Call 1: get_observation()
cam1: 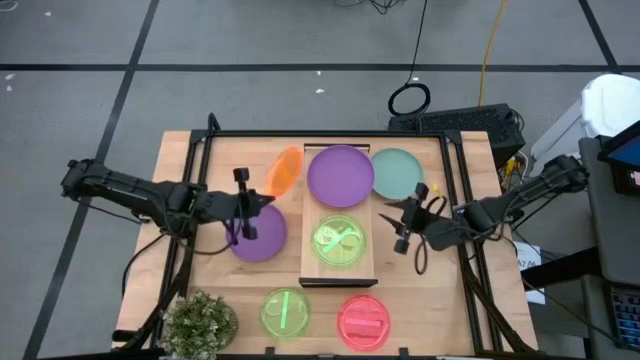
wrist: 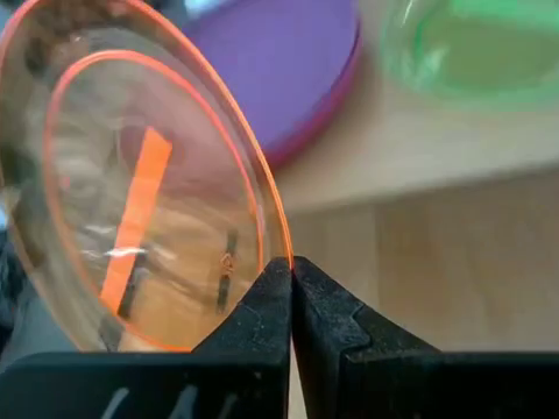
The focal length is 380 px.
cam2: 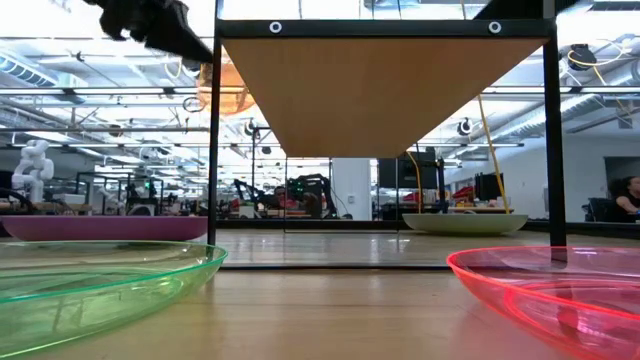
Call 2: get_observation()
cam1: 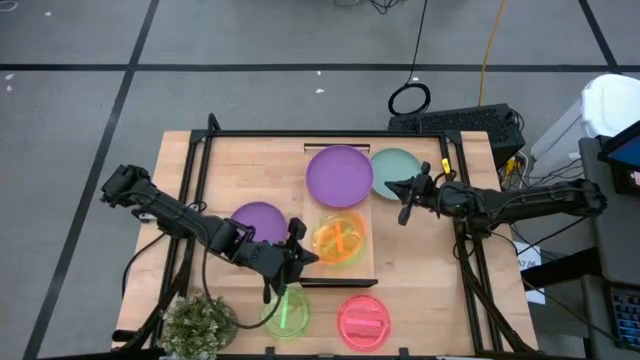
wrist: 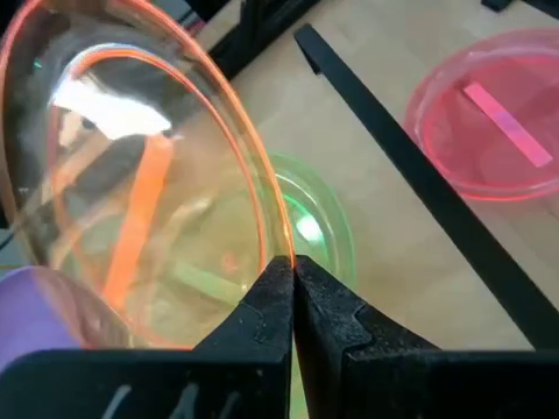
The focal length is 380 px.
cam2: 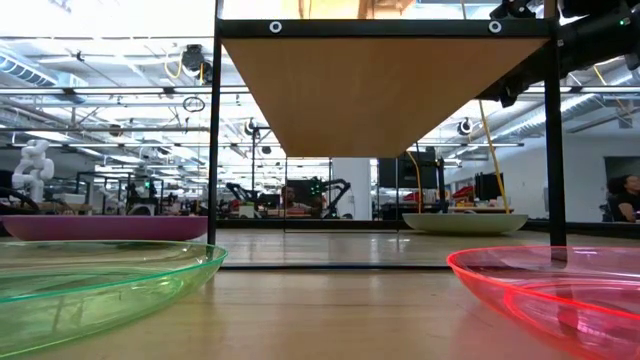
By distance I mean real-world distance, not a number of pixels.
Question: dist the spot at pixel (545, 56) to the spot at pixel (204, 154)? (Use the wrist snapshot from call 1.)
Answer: Roughly 18.5cm

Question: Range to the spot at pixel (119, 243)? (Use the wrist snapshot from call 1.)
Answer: Roughly 14.3cm

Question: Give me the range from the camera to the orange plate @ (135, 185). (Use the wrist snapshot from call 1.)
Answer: Roughly 14.1cm

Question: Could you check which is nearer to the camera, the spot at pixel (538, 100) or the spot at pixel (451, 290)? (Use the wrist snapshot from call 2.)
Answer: The spot at pixel (451, 290)

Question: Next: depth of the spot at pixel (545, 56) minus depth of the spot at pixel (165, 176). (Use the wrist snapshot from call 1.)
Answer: Roughly 6.1cm

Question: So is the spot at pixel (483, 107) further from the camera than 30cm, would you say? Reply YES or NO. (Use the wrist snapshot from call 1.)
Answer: NO

